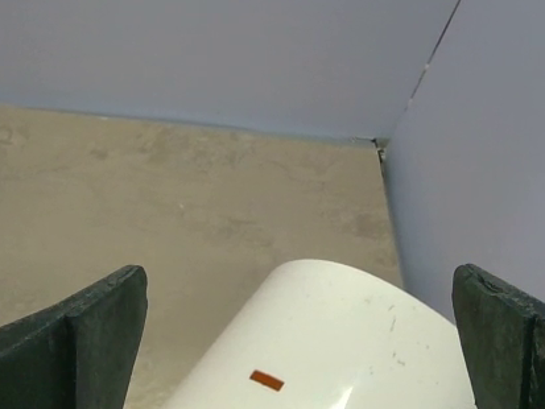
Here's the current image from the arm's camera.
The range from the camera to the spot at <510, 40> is 53.4 centimetres.
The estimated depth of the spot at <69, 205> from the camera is 65.2 centimetres.
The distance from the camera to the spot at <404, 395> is 31.1 centimetres.
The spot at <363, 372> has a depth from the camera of 31.6 centimetres.
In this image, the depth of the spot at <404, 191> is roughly 76.2 centimetres.
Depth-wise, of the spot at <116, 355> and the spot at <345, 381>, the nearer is the spot at <116, 355>.
